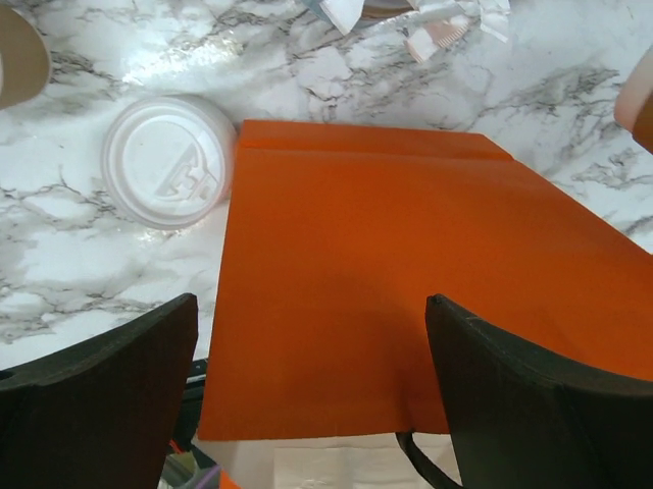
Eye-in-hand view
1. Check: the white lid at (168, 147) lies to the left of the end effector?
yes
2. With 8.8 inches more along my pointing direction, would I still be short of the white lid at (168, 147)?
no
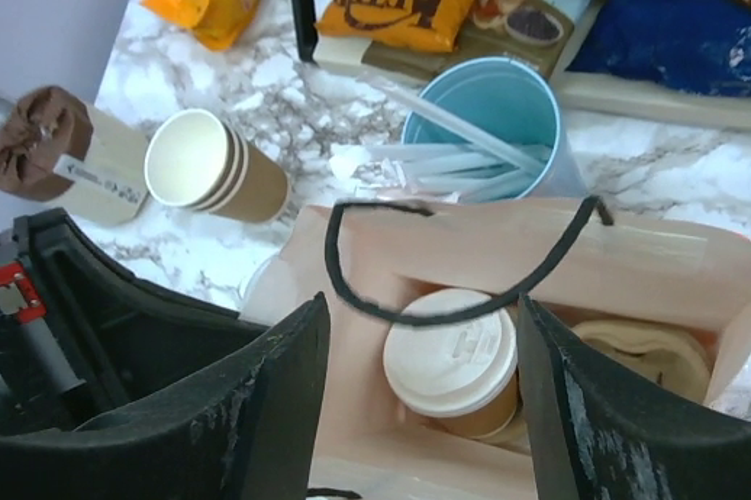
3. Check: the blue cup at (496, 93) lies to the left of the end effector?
no
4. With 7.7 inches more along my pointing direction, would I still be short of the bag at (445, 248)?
no
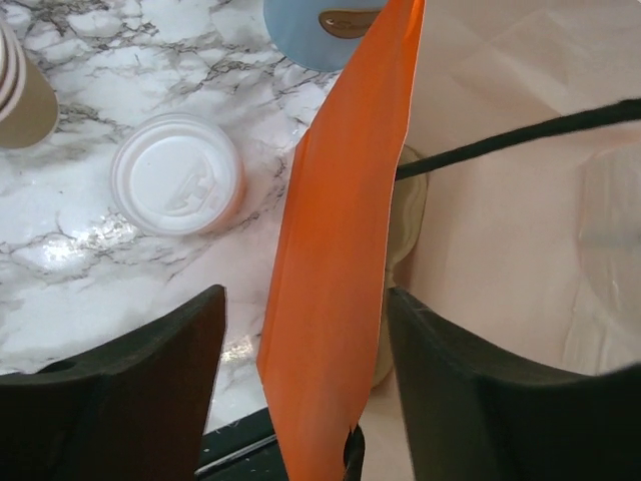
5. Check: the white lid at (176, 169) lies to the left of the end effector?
yes
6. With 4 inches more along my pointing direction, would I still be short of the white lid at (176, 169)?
yes
